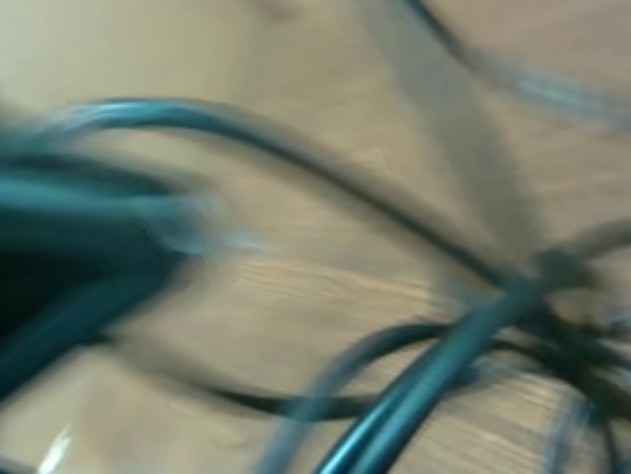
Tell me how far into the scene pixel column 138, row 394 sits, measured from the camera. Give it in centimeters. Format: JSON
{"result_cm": 81.3}
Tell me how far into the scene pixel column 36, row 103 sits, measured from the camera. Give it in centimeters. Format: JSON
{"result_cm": 93.8}
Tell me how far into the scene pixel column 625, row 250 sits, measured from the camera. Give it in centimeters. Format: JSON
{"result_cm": 38.9}
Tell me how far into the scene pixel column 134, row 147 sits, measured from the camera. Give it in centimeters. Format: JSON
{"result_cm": 101.3}
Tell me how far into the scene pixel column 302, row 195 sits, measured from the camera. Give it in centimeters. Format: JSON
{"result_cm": 73.5}
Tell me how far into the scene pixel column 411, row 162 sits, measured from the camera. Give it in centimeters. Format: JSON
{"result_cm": 60.2}
